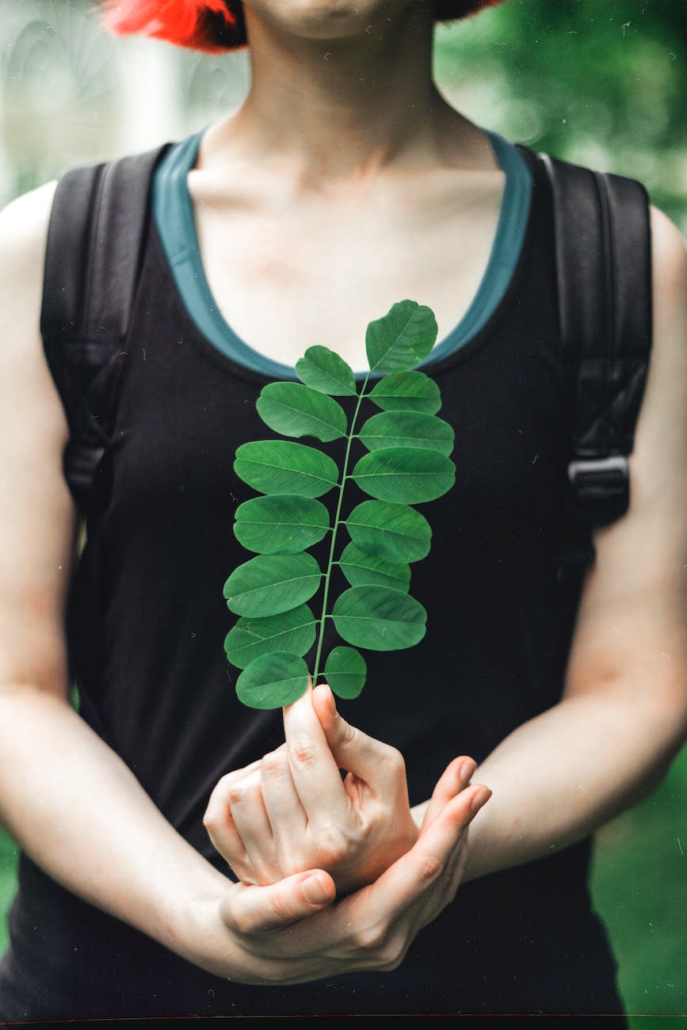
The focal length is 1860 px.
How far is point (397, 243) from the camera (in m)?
0.987
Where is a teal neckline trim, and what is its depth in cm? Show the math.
Position in the image: (246, 354)
Edge pixels: (165, 256), (520, 249)
Span in the image = √((520 − 165)² + (256 − 249)²) = 355 px
True span ≈ 18.7 cm
Depth = focal length × true span ÷ span in the image = 1860 × 18.7 ÷ 355 = 98.0 cm
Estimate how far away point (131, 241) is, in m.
0.967
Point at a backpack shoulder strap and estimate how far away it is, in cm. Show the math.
Position in the image: (601, 328)
Edge pixels: (598, 173), (604, 522)
Span in the image = √((604 − 598)² + (522 − 173)²) = 349 px
True span ≈ 18.3 cm
Depth = focal length × true span ÷ span in the image = 1860 × 18.3 ÷ 349 = 97.5 cm
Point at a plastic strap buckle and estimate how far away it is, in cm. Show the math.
Position in the image: (600, 488)
Edge pixels: (597, 524), (603, 459)
Span in the image = √((603 − 597)² + (524 − 459)²) = 65 px
True span ≈ 3.5 cm
Depth = focal length × true span ÷ span in the image = 1860 × 3.5 ÷ 65 = 100.2 cm
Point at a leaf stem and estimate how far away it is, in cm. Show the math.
Position in the image: (333, 532)
Edge pixels: (312, 684), (368, 371)
Span in the image = √((368 − 312)² + (684 − 371)²) = 318 px
True span ≈ 15.5 cm
Depth = focal length × true span ÷ span in the image = 1860 × 15.5 ÷ 318 = 90.7 cm
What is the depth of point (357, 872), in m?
0.882
